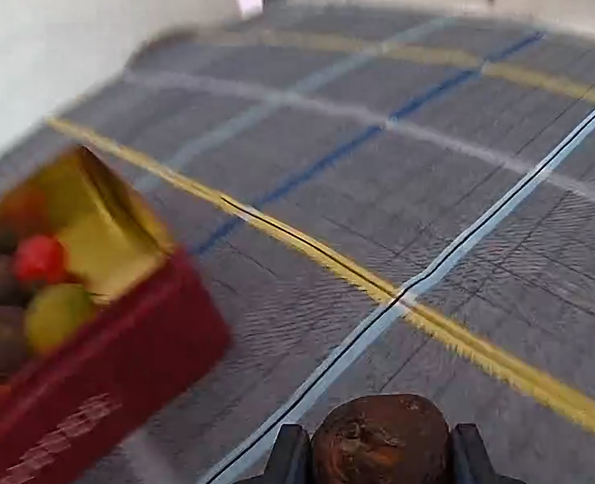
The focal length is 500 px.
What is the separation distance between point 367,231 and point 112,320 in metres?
0.117

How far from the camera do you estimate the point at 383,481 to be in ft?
0.305

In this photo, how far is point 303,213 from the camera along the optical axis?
0.795 feet

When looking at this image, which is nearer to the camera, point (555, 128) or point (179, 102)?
point (555, 128)

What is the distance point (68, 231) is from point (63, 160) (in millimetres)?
46

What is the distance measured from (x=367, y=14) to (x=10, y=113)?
145.1 centimetres

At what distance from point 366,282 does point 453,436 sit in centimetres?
9.9

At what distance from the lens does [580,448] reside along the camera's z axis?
0.119 meters

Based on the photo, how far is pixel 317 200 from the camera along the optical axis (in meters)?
0.249

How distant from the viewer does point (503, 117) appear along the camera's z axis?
0.889ft

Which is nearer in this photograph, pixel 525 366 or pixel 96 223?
pixel 525 366

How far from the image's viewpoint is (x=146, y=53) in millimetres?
1623

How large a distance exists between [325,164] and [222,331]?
0.125 metres

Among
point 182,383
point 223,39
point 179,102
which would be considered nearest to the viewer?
point 182,383

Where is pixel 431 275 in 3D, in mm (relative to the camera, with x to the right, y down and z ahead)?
(52, 13, 189)

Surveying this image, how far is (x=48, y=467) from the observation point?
15.1cm

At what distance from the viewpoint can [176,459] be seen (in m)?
0.156

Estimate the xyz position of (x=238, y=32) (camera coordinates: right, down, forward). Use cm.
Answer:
(-8.1, -26.2, 58.1)

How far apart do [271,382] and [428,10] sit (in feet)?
1.501

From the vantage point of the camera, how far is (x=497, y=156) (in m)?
0.241

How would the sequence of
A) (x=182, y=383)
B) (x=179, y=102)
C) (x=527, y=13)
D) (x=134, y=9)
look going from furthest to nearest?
(x=134, y=9)
(x=527, y=13)
(x=179, y=102)
(x=182, y=383)

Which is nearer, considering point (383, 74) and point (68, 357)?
point (68, 357)

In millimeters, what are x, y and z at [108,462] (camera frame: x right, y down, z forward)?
(-74, 79, 163)
